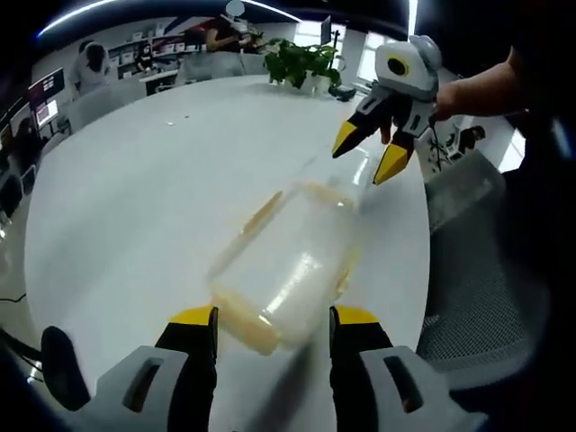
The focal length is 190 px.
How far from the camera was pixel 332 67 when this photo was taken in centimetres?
64.5

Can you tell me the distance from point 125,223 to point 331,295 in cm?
24.5

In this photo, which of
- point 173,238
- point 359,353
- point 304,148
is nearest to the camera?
point 359,353

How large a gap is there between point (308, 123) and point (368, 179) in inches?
9.35

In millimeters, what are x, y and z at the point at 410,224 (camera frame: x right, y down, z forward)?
(196, 10, 244)

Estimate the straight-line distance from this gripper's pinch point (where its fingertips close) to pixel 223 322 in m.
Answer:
0.056

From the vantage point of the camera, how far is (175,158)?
0.890 ft

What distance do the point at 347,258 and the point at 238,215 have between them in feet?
0.421

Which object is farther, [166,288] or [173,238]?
[173,238]

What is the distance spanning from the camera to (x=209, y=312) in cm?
9.3

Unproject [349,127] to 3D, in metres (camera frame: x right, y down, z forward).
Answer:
(0.082, -0.111, 0.206)

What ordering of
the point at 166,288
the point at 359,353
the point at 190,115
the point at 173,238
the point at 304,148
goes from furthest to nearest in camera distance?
1. the point at 190,115
2. the point at 304,148
3. the point at 173,238
4. the point at 166,288
5. the point at 359,353

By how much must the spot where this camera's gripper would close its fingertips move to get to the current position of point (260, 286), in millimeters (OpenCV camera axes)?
(-17, 9, 34)

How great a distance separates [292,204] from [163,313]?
185 millimetres

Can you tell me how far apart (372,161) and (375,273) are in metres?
0.265

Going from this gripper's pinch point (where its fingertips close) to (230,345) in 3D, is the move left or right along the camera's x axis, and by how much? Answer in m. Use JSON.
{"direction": "left", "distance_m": 0.038}

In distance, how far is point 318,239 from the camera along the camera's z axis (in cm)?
20.1

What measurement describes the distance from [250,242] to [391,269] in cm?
15.9

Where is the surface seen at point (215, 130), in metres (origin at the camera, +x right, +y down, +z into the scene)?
(-0.140, -0.182, 0.353)

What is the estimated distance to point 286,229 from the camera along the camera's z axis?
8.06 inches

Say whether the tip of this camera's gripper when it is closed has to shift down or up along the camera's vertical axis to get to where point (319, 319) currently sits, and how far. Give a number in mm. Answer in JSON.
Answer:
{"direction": "down", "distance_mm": 36}

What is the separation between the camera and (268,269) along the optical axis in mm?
171

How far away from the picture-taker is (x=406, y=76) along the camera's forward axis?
13.7cm

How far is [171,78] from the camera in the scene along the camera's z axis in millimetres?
1902

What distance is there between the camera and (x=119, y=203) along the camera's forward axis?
0.630 feet

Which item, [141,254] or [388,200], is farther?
[388,200]
